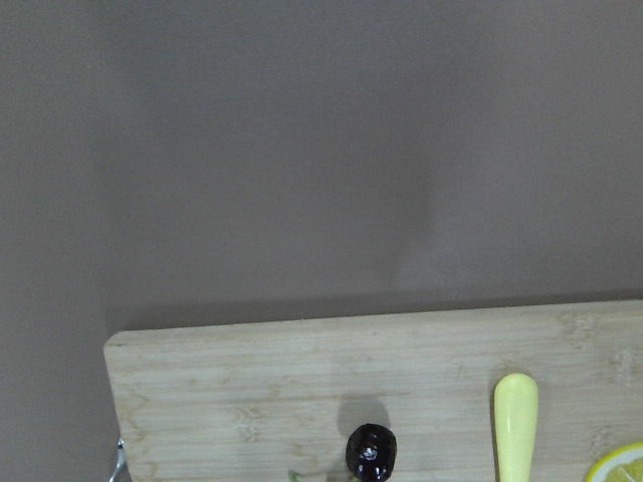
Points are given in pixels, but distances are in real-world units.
The estimated distance from the spot at pixel (489, 163) to the spot at pixel (130, 401) is 22.7cm.
The depth of the spot at pixel (498, 167) is 23.3cm.
As the crow flies, the spot at pixel (526, 106) to the spot at pixel (90, 54) is 21.5cm.
